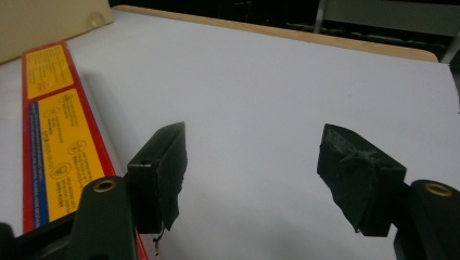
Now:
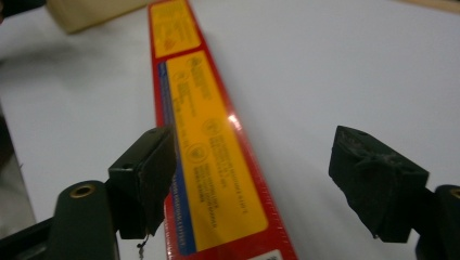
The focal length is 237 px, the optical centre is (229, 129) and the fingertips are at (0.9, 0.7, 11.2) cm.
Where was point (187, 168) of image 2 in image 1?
[49, 184]
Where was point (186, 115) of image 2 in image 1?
[53, 143]
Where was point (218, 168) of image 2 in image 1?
[79, 177]
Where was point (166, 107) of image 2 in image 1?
[34, 140]
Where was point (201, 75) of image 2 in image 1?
[71, 108]
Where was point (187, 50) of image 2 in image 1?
[60, 89]
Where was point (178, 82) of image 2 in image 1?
[48, 117]
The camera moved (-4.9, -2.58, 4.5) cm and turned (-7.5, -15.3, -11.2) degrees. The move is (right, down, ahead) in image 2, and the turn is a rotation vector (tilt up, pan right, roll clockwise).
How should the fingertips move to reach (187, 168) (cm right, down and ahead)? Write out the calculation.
Same point in image 1: (49, 184)
Lens distortion: small
Corrected for the turn = (49, 184) rotated by (7.5, 15.3, 11.2) degrees = (132, 122)
Shift in x = 132 - 187 = -55 px
Pixels from centre = 132 - 229 = -97 px
Depth = (focal length · move right - pixels from centre · move ahead) / shift = (237 · (-4.9) - (-97) · 4.5) / (-55) = (-1161.3 - (-436.5)) / (-55) = -724.8 / (-55) = 13.2 cm
Right of the camera = (x - centre x) · depth / focal length = (187 - 229) · 13.2 / 237 = -2.3 cm
Down from the camera = (y - centre y) · depth / focal length = (168 - 129) · 13.2 / 237 = 2.2 cm
From the fingertips = (right, down, depth) - fingertips = (-2.3, 2.2, 13.2) - (0.9, 0.7, 11.2) = (-3.2, 1.5, 2.0) cm
Between the fingers? no
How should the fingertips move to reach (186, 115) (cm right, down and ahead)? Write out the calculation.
Same point in image 1: (53, 143)
Lens distortion: small
Corrected for the turn = (53, 143) rotated by (7.5, 15.3, 11.2) degrees = (139, 88)
Shift in x = 139 - 186 = -47 px
Pixels from centre = 139 - 229 = -90 px
Depth = (focal length · move right - pixels from centre · move ahead) / shift = (237 · (-4.9) - (-90) · 4.5) / (-47) = (-1161.3 - (-405)) / (-47) = -756.3 / (-47) = 16.1 cm
Right of the camera = (x - centre x) · depth / focal length = (186 - 229) · 16.1 / 237 = -2.9 cm
Down from the camera = (y - centre y) · depth / focal length = (115 - 129) · 16.1 / 237 = -1.0 cm
From the fingertips = (right, down, depth) - fingertips = (-2.9, -1.0, 16.1) - (0.9, 0.7, 11.2) = (-3.8, -1.7, 4.9) cm
Between the fingers? no
